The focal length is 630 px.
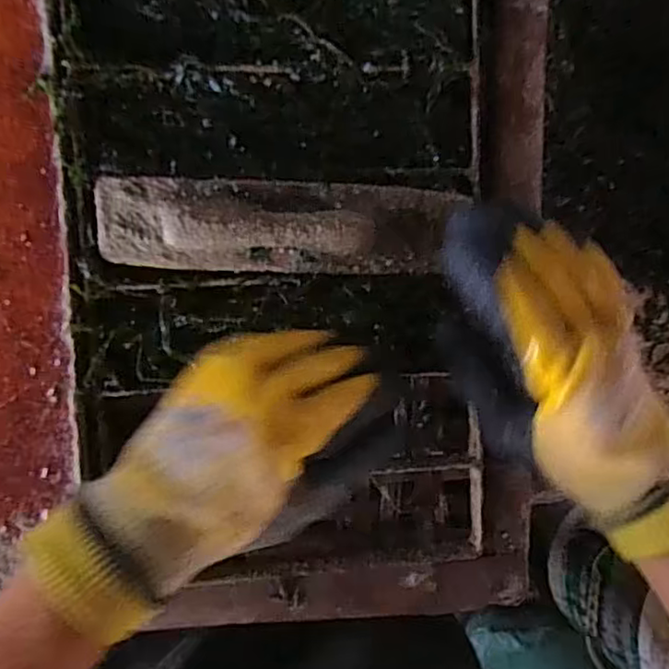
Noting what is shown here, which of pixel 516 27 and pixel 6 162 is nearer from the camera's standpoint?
pixel 6 162

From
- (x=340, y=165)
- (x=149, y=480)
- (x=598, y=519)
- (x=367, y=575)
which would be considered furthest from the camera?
(x=367, y=575)

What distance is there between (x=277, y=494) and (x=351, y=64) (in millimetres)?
240

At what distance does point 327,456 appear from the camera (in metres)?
0.30

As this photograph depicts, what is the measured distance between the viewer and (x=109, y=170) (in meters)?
0.34

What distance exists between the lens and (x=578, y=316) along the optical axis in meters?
0.30

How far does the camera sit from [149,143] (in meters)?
0.35

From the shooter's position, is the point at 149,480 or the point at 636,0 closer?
the point at 149,480

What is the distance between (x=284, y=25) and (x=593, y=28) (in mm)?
397

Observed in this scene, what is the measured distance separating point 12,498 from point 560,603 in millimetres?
909

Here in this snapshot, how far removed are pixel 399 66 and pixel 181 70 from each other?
4.83 inches

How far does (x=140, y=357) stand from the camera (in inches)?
14.04

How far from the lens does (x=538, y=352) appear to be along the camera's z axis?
29.9cm

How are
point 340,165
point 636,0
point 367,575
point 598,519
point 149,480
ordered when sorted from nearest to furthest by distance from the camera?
point 149,480 < point 598,519 < point 340,165 < point 367,575 < point 636,0

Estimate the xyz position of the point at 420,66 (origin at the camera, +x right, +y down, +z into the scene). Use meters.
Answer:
(0.049, -0.154, 0.359)

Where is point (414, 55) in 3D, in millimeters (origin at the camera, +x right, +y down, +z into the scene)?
(46, -160, 359)

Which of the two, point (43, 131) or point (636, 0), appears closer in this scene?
point (43, 131)

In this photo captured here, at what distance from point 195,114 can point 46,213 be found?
100 millimetres

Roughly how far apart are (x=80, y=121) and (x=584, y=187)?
18.29 inches

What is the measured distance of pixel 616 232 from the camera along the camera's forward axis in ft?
2.03

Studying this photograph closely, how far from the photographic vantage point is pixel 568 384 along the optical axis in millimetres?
301

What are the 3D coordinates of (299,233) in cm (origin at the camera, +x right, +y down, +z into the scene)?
(-1.9, -5.3, 33.0)

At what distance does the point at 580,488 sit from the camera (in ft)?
1.06
